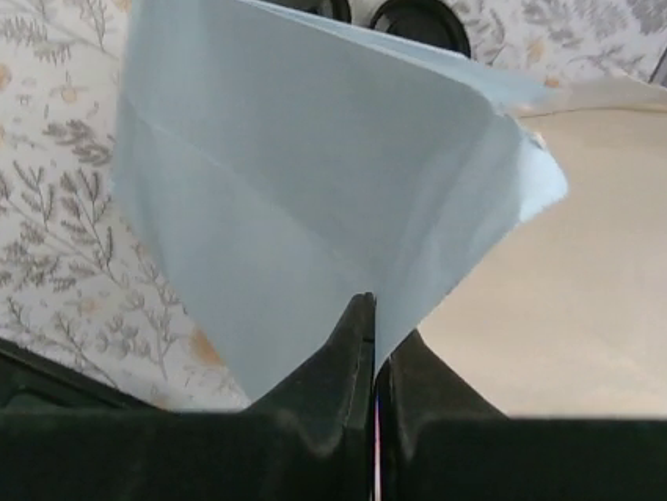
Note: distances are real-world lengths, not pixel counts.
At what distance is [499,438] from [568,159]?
12.02 inches

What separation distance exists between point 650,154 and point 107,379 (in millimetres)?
393

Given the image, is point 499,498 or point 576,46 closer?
point 499,498

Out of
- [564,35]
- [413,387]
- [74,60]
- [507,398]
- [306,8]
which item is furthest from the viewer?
[564,35]

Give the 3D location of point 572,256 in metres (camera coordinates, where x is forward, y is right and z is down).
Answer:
(0.324, 0.129, 0.003)

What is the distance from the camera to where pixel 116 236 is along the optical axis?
458 millimetres

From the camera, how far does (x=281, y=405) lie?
8.3 cm

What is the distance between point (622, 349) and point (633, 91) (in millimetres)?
139

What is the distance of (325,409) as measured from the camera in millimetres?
81

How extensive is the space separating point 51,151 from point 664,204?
0.394m

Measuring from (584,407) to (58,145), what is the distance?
381mm

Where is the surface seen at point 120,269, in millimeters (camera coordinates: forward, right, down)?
(461, -154, 13)

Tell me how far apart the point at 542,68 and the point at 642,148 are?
257 mm

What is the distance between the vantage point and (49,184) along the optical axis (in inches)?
17.42

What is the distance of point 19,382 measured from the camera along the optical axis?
1.494ft

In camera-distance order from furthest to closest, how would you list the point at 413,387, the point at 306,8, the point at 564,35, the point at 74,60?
the point at 564,35 > the point at 306,8 > the point at 74,60 > the point at 413,387

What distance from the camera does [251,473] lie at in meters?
0.033

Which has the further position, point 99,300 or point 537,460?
point 99,300

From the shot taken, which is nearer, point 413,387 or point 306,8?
point 413,387

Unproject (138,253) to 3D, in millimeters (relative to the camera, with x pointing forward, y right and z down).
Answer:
(463, -141, 2)

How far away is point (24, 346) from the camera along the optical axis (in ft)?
1.480

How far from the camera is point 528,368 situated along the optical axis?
0.330 metres

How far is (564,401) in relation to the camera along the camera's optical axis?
329mm
